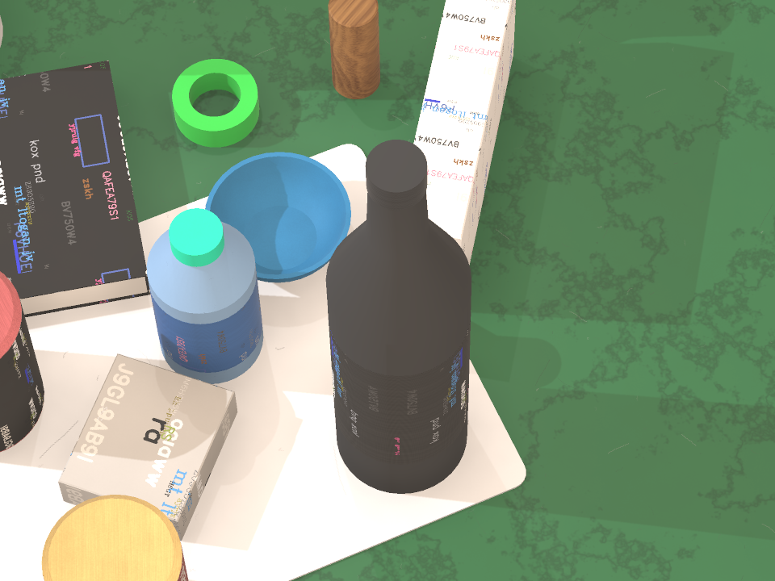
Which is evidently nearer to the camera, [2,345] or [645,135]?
[2,345]

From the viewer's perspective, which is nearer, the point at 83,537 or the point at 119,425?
the point at 83,537

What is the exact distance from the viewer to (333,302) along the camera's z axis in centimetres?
142.9

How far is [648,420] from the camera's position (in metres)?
1.605

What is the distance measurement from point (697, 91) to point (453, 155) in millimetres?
202

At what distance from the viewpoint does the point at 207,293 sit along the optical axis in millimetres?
1536

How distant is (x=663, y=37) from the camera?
1732 mm

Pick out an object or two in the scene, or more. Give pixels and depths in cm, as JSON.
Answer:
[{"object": "bottle", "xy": [205, 298], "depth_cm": 153.7}]

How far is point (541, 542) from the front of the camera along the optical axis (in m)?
1.569

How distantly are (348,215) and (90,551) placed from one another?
0.959 feet

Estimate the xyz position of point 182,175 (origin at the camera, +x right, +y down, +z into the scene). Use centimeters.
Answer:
(-12.5, -7.0, 168.8)

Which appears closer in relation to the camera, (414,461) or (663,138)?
(414,461)

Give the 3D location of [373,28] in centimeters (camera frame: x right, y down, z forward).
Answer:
(-0.8, -15.7, 165.4)

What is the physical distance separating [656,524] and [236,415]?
0.251 m

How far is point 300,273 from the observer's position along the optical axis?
5.304ft

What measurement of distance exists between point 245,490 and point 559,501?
0.181 metres

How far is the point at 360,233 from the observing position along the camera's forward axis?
1401 mm

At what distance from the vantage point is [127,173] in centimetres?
166.0
